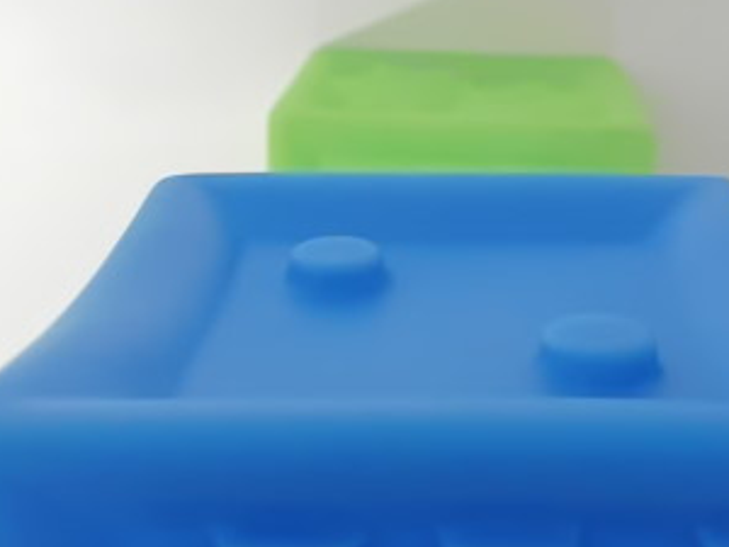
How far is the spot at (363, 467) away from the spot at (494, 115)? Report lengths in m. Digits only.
0.112
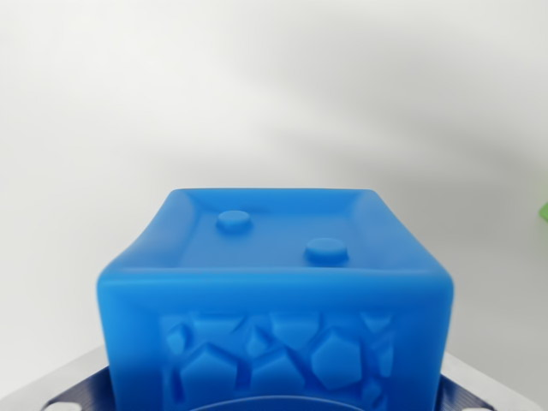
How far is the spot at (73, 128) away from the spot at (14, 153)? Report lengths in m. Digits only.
0.039
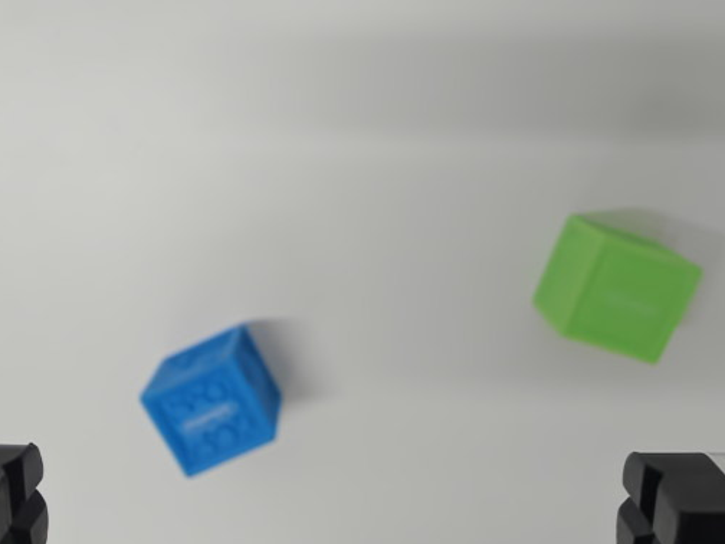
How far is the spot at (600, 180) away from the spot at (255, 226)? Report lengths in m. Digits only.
0.193
